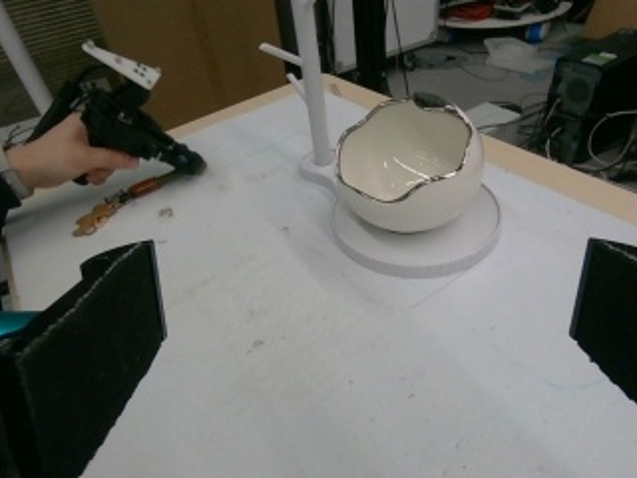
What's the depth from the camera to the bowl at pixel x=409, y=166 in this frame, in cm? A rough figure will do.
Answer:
About 43 centimeters
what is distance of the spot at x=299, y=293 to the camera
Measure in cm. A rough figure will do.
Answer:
About 39 centimeters
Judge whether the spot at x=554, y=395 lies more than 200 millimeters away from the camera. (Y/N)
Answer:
Y
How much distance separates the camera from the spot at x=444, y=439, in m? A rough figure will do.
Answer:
About 0.28 meters
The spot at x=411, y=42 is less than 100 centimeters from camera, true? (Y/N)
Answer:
N
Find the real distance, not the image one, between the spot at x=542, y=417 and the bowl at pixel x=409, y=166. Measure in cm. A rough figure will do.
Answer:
About 25 centimeters
